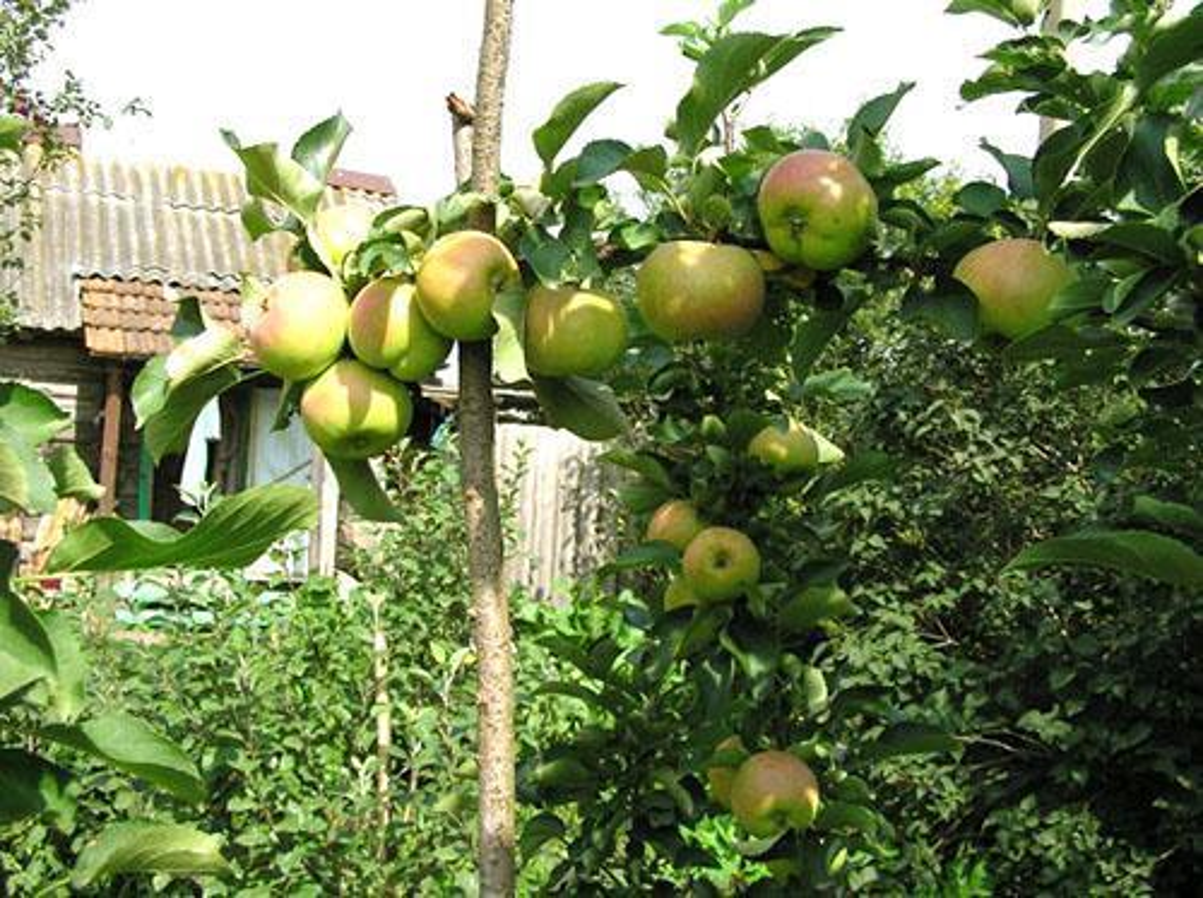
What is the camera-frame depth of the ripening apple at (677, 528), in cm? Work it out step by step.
Opposite edges: (646, 528), (703, 528)
True size parallel to the image plane ≈ 6.2 cm
Apparent size = 703 - 646 = 57 px
Focal length ≈ 1490 px
Depth = focal length * true size / apparent size = 1490 * 6.2 / 57 = 162.1 cm
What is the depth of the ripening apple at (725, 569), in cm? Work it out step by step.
Opposite edges: (679, 564), (761, 564)
True size parallel to the image plane ≈ 8.3 cm
Apparent size = 761 - 679 = 82 px
Depth = focal length * true size / apparent size = 1490 * 8.3 / 82 = 150.8 cm
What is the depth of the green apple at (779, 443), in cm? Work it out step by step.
Opposite edges: (748, 447), (819, 447)
True size parallel to the image plane ≈ 7.7 cm
Apparent size = 819 - 748 = 71 px
Depth = focal length * true size / apparent size = 1490 * 7.7 / 71 = 161.6 cm
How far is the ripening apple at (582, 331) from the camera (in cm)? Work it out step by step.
Opposite edges: (524, 331), (627, 331)
True size parallel to the image plane ≈ 7.5 cm
Apparent size = 627 - 524 = 103 px
Depth = focal length * true size / apparent size = 1490 * 7.5 / 103 = 108.5 cm
